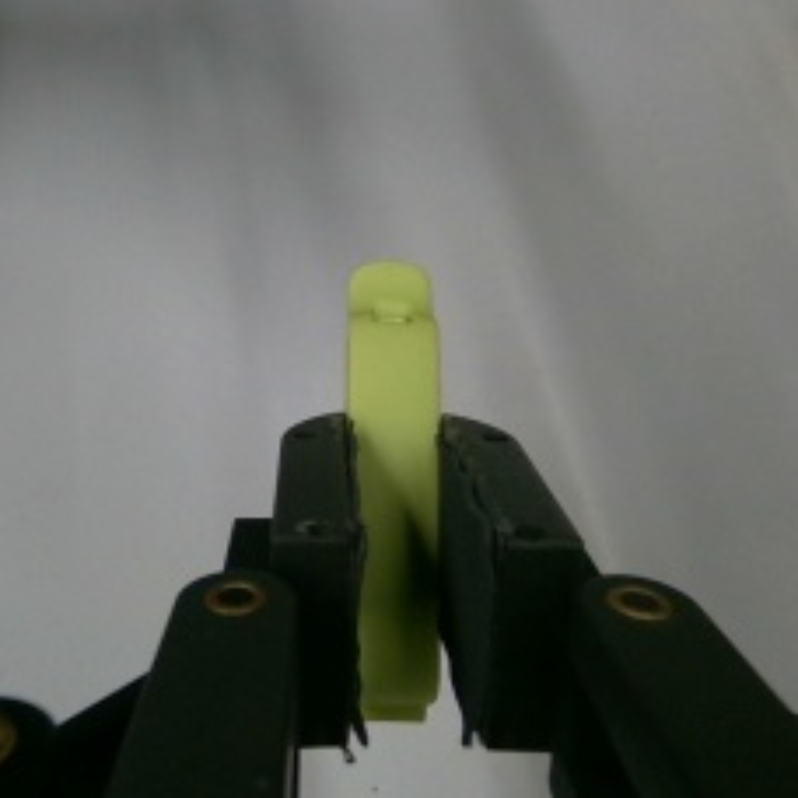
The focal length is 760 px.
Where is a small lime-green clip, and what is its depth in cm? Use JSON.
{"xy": [393, 407], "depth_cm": 9.3}
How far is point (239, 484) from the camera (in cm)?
20.3
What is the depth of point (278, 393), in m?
0.212
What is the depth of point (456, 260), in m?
0.223
